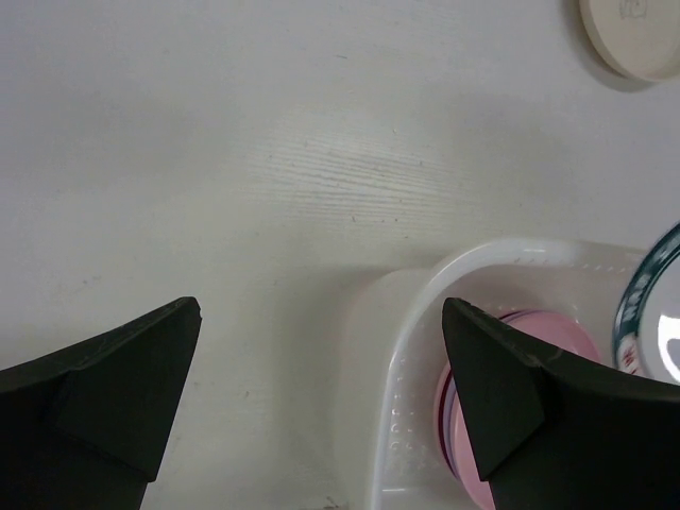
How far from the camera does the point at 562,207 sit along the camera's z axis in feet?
1.506

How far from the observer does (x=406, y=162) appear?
15.65 inches

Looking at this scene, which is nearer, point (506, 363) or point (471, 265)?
point (506, 363)

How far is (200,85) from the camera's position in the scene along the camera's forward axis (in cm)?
33.8

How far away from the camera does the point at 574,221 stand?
0.465 meters

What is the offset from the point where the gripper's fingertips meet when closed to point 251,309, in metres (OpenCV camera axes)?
(-0.072, 0.025, 0.205)

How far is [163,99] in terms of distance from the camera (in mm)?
330

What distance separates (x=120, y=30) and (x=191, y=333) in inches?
11.69

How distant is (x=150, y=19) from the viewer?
1.068ft

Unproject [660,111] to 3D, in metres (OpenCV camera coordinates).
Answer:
(0.386, -0.182, 0.500)

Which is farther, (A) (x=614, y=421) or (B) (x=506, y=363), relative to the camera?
(B) (x=506, y=363)

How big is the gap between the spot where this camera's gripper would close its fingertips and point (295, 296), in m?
0.221

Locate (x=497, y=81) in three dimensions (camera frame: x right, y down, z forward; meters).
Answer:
(0.160, -0.186, 0.427)

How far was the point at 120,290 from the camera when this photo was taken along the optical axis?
32.3 cm

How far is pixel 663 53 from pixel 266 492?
2.130 ft

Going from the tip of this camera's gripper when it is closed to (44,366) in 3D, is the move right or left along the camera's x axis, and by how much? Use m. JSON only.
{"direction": "left", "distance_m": 0.055}

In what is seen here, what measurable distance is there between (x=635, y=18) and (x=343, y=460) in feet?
1.907

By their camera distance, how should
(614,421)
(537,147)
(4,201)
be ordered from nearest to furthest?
(614,421), (4,201), (537,147)

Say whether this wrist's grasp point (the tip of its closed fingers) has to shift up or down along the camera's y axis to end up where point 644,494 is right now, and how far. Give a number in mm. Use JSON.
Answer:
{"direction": "down", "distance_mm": 17}

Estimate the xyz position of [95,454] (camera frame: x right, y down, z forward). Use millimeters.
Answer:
(-51, 40, 85)

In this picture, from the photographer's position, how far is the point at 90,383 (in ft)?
0.272

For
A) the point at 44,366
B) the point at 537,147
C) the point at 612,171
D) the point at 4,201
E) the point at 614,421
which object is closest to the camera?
the point at 614,421

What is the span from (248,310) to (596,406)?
0.316m

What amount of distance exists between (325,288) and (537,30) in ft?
1.174

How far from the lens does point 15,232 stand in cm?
30.1

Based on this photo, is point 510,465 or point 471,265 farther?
point 471,265

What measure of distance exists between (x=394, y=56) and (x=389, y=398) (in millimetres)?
311
